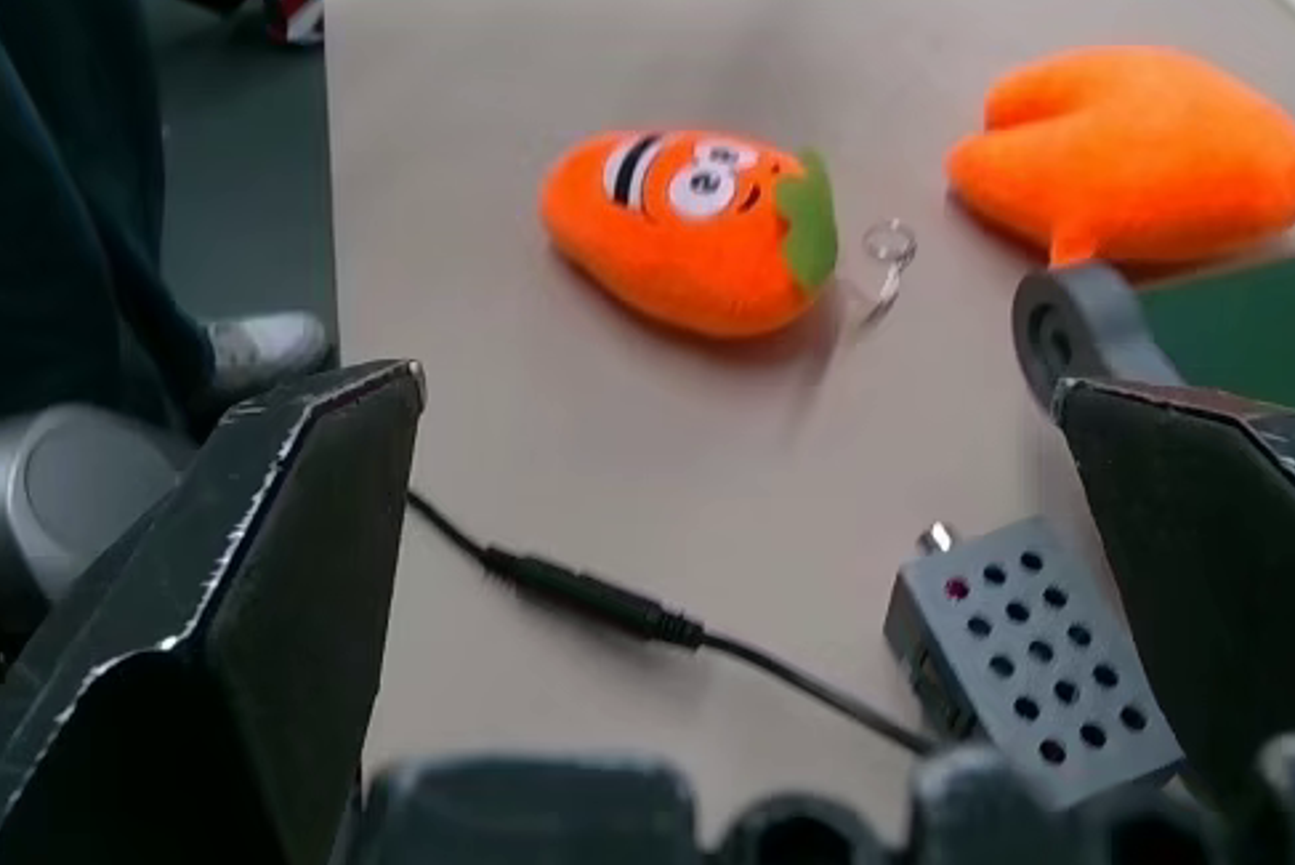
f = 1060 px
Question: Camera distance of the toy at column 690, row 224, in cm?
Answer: 29.2 centimetres

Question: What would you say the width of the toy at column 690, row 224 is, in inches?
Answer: 2.4 inches

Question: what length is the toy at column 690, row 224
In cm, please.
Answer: 8.6 centimetres

